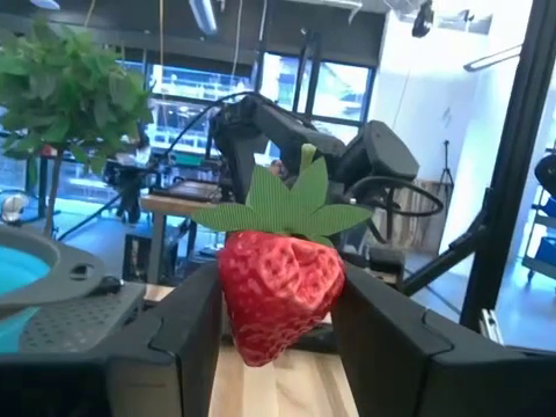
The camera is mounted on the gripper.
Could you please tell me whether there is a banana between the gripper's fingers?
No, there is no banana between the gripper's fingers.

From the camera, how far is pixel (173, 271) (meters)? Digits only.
2.55

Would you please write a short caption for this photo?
A gripper's view of a bright workshop with a robot arm, a leafy plant and large windows.

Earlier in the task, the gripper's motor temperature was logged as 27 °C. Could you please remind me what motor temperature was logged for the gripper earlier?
The gripper's motor temperature was logged as 27 °C.

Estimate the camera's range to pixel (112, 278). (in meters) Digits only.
0.39

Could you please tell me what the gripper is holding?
A red toy strawberry with green leaves

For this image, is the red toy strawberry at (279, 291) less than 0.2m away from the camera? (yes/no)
Yes

